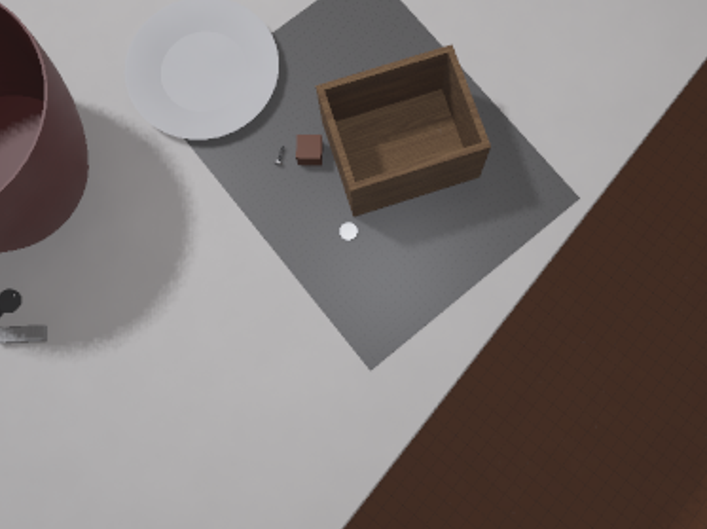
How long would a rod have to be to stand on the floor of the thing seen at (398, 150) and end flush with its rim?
approximately 4.1 in
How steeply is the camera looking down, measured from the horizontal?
approximately 79 degrees
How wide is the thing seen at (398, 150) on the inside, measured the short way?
approximately 4.3 in
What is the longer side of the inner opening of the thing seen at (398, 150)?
approximately 5.6 in
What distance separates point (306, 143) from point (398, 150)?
approximately 4.3 in
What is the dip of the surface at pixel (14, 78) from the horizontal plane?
approximately 76 degrees
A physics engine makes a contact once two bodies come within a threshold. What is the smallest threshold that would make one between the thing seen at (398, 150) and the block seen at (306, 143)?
approximately 0.3 in
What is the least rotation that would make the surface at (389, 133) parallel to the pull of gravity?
approximately 90 degrees
